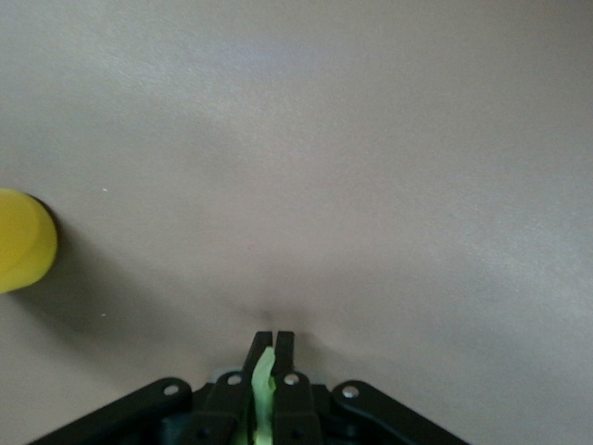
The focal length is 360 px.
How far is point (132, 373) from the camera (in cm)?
17.4
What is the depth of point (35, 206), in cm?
16.2
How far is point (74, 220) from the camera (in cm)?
16.9
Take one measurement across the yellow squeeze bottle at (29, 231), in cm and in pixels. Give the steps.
Physical span ≈ 4.1 cm
Edges: (29, 196), (29, 285)
Apparent span = 285 − 196 = 89 px
